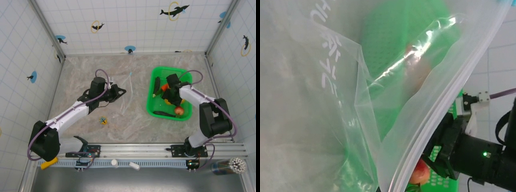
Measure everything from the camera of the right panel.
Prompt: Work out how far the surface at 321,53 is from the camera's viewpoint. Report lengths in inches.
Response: 11.9

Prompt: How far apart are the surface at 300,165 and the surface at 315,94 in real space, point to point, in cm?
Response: 8.7

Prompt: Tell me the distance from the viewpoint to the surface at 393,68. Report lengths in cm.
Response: 34.8

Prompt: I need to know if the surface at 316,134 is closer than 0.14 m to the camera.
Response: no

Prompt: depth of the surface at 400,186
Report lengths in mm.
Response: 83

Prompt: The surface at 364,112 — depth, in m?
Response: 0.329

